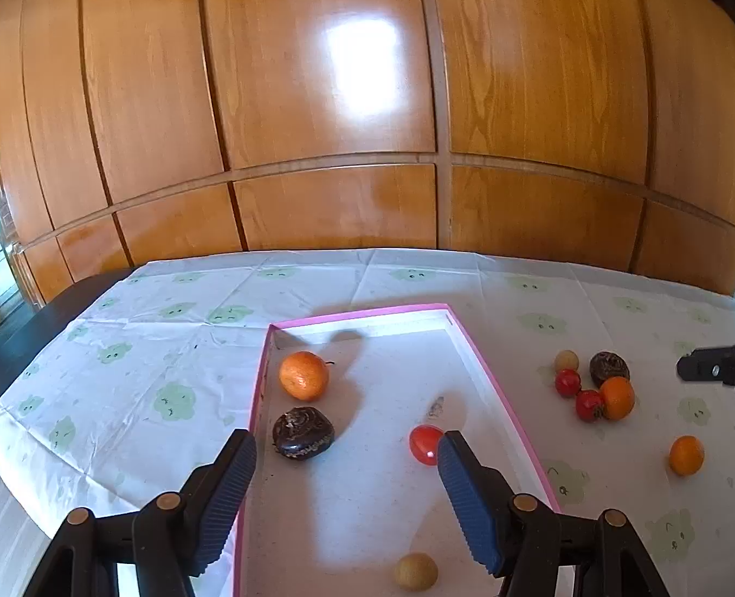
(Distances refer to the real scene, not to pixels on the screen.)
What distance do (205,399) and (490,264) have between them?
43.5cm

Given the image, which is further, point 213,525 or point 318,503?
point 318,503

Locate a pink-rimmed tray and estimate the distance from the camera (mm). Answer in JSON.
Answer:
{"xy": [486, 372], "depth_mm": 254}

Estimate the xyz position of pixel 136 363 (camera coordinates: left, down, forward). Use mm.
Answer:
(291, 73, 340)

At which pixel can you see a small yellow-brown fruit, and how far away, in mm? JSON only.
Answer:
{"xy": [416, 571], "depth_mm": 134}

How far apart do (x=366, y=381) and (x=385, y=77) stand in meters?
0.448

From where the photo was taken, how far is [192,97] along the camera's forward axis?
48.4 cm

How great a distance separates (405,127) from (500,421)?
44.1 cm

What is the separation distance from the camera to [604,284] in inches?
17.42

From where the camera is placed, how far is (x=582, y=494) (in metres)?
0.175

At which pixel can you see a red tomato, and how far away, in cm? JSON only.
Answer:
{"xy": [424, 443], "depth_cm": 20.4}

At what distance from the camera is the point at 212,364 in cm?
32.7

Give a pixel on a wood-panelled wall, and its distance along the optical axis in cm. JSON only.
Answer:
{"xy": [348, 131], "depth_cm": 49.4}

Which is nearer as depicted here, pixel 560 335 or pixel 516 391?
pixel 516 391

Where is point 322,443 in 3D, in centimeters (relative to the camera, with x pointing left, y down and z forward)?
(3.1, 9.9, 21.1)

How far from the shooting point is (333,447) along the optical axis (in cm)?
22.8

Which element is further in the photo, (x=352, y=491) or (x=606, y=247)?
(x=606, y=247)

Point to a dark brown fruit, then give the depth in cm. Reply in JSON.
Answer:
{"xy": [303, 433], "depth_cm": 21.2}

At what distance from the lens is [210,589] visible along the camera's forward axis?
13.0 cm

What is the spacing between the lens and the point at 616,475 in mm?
182

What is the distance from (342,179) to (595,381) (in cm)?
47.0

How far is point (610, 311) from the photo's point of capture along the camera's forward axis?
0.379 metres
